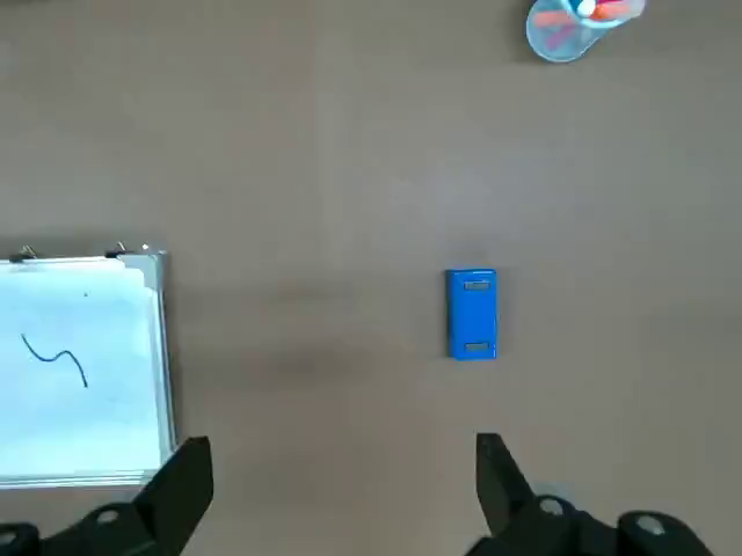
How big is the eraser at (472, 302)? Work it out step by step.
Actual span ≈ 11.0 cm
Edges: (472, 269), (472, 360)
Apparent span = 360 − 269 = 91 px
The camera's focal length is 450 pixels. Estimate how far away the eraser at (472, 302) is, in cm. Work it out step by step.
Depth = focal length × actual span ÷ apparent span = 450 × 11.0 ÷ 91 = 54.4 cm
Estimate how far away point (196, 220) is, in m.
0.548
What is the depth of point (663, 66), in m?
0.522
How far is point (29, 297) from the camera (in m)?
0.549
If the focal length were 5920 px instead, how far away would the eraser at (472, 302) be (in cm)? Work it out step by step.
Depth = focal length × actual span ÷ apparent span = 5920 × 11.0 ÷ 91 = 715.6 cm
